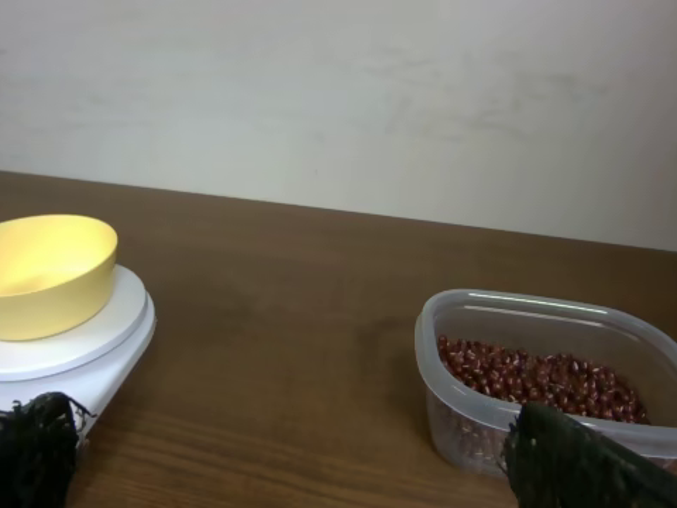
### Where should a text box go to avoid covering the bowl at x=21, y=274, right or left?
right

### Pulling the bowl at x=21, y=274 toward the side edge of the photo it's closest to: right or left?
left

